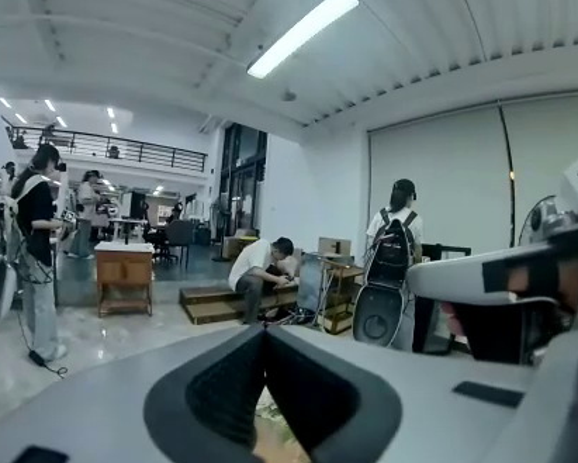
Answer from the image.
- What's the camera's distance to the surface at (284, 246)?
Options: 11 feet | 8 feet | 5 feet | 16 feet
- 8 feet
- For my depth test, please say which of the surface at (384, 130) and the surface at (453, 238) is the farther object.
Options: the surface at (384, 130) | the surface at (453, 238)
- the surface at (384, 130)
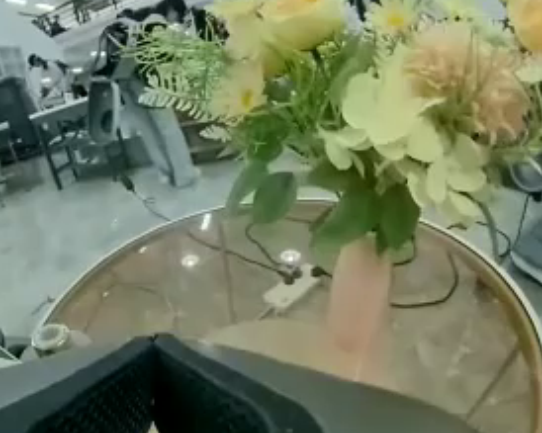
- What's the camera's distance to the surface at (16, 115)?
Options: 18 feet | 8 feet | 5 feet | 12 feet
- 8 feet
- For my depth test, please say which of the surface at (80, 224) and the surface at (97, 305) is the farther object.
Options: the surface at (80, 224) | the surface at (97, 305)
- the surface at (80, 224)
